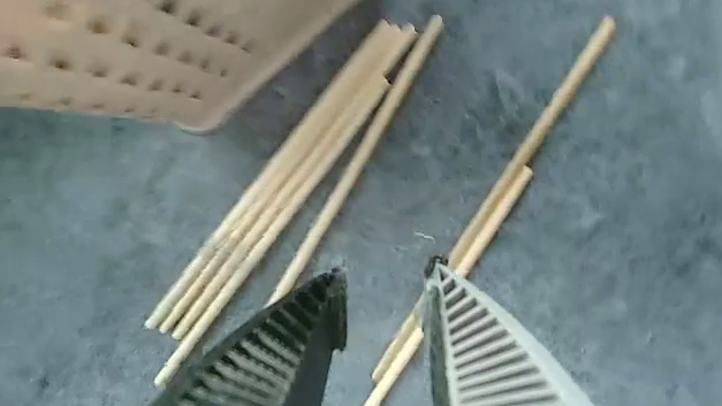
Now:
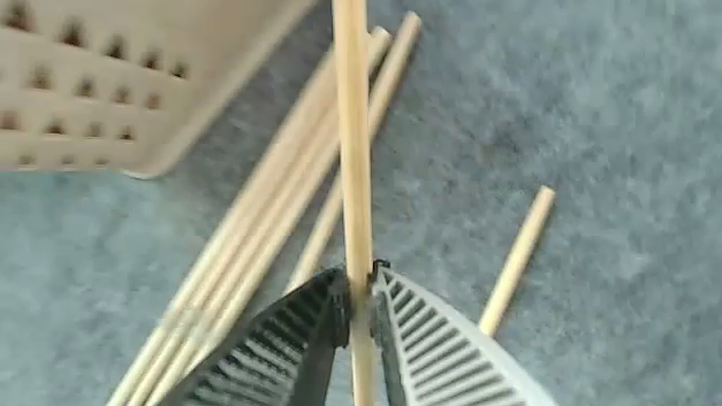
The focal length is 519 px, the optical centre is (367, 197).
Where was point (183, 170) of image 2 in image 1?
[230, 127]
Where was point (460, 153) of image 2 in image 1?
[464, 129]
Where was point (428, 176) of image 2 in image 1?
[438, 145]
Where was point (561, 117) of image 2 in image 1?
[546, 106]
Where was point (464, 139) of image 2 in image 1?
[468, 118]
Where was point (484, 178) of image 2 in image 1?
[482, 149]
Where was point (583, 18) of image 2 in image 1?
[568, 30]
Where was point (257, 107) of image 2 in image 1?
[299, 78]
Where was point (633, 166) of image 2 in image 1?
[597, 147]
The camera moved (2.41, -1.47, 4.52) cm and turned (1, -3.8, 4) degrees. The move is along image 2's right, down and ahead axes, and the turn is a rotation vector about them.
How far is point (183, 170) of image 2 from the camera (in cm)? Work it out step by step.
Match in image 1: (230, 127)
Lens distortion: small
With the camera's turn undone = (230, 127) rotated by (-1, 3.8, -4) degrees = (262, 146)
Parallax in x = 262 - 183 = 79 px
Pixels from centre = 262 - 367 = -105 px
Depth = (focal length * move right - pixels from centre * move ahead) / parallax = (519 * 2.41 - (-105) * 4.52) / 79 = (1250.79 - (-474.6)) / 79 = 1725.39 / 79 = 21.8 cm
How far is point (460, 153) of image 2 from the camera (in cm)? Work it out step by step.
Match in image 1: (464, 129)
Lens distortion: small
With the camera's turn undone = (464, 129) rotated by (-1, 3.8, -4) degrees = (495, 129)
Parallax in x = 495 - 460 = 35 px
Pixels from centre = 495 - 367 = 128 px
Depth = (focal length * move right - pixels from centre * move ahead) / parallax = (519 * 2.41 - 128 * 4.52) / 35 = (1250.79 - 578.56) / 35 = 672.23 / 35 = 19.2 cm
